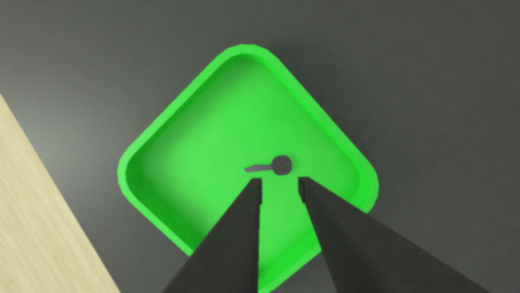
In the wrist view, the vertical jog that puts the tool tip in line with the tray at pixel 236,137 is 26 mm up.
In the wrist view, the vertical jog that puts the tool tip in line with the spot at pixel 396,69 is 96 mm up.
In the wrist view, the vertical jog that puts the tool tip in line with the spot at pixel 446,15 is 147 mm up.
In the wrist view, the vertical jog that puts the tool tip in line with the spot at pixel 312,250 is 91 mm down.
